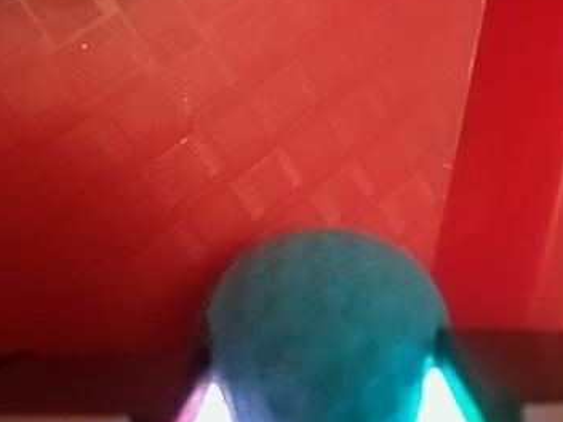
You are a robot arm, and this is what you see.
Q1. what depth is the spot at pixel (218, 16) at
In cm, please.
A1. 6.7 centimeters or so.

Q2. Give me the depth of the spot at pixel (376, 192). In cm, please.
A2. Maybe 8.2 centimeters.

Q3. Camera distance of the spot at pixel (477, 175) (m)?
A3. 0.083 meters from the camera.

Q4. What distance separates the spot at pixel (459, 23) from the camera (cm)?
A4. Close to 8.2 centimeters.

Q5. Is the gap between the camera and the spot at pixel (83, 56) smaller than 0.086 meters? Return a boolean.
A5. True

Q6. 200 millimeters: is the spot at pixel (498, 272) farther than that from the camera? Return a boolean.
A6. False

